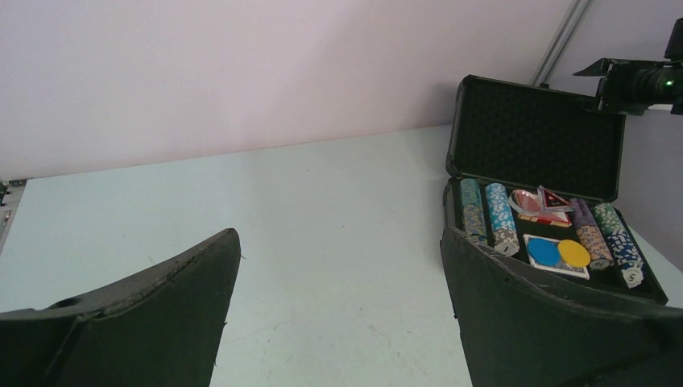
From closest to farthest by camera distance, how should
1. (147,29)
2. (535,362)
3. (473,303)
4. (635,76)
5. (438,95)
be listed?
1. (535,362)
2. (473,303)
3. (147,29)
4. (635,76)
5. (438,95)

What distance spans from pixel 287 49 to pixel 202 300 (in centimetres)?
59.0

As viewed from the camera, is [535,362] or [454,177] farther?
[454,177]

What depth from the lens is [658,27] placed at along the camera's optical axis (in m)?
0.65

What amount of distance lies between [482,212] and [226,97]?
507 mm

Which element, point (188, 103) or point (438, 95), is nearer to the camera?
point (188, 103)

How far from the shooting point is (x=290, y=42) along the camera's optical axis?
0.61 meters

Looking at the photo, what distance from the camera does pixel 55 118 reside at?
1.875 ft

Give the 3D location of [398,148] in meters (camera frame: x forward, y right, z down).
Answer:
(0.800, 0.127, -0.107)

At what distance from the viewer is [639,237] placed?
69.1 cm

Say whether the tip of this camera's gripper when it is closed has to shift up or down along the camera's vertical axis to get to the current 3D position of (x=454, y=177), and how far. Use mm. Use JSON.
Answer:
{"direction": "up", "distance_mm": 51}

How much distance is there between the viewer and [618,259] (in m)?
0.57

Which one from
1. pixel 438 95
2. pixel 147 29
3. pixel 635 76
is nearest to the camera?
pixel 147 29

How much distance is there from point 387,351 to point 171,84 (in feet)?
1.82

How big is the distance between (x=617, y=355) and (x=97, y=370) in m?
0.09

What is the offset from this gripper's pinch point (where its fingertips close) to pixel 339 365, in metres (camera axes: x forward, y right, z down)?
(0.310, -0.004, 0.210)

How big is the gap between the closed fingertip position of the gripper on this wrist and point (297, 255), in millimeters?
435

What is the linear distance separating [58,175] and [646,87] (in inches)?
40.73

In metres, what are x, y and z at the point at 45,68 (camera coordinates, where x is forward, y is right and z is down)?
(0.517, -0.449, -0.190)

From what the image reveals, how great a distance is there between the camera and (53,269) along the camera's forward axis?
1.666ft

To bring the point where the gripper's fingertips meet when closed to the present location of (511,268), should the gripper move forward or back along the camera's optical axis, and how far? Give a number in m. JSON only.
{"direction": "back", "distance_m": 0.055}

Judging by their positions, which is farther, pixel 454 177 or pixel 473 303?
pixel 454 177

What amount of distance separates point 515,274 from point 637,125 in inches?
33.38

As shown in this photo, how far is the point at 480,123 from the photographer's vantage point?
0.68m

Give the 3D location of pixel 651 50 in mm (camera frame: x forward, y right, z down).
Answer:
(665, 596, -280)

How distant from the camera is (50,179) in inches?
24.58

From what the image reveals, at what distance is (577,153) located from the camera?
673 mm
